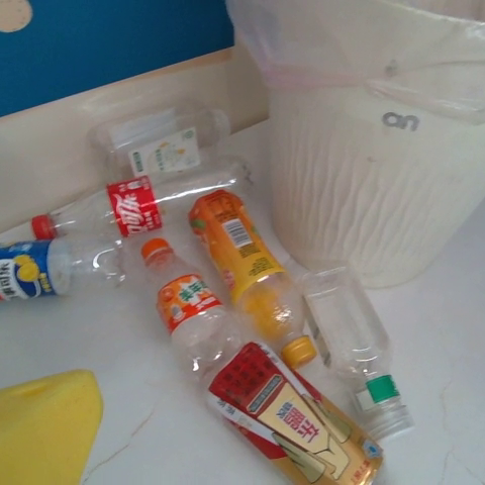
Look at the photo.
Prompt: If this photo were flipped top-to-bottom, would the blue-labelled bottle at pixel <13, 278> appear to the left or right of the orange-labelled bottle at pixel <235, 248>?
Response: left

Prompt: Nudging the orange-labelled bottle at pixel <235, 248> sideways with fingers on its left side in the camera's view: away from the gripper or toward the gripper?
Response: toward the gripper

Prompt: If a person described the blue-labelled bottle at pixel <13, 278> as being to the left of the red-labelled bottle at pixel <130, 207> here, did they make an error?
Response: no

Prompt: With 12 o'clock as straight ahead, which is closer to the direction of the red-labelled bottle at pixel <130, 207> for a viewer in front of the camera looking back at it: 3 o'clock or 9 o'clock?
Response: 3 o'clock

